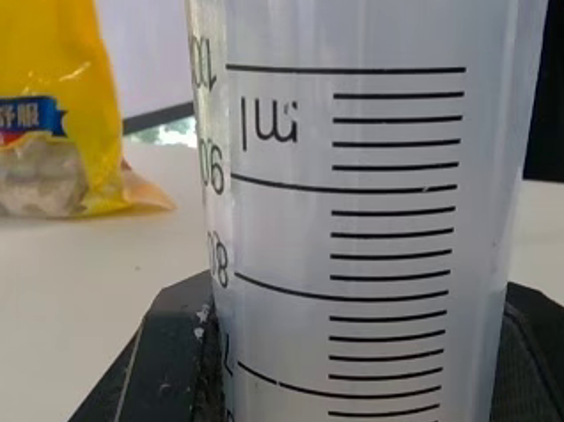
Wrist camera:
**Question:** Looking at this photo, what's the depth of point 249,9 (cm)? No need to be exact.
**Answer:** I'd say 7cm.

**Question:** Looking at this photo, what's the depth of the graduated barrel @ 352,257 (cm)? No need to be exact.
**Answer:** I'd say 7cm.

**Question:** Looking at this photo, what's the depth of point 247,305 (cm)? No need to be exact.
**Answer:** I'd say 7cm.

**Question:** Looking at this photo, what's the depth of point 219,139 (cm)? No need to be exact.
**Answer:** I'd say 7cm.

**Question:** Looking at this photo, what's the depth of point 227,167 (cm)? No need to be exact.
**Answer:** I'd say 7cm.

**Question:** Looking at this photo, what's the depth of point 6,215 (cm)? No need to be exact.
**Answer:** I'd say 49cm.

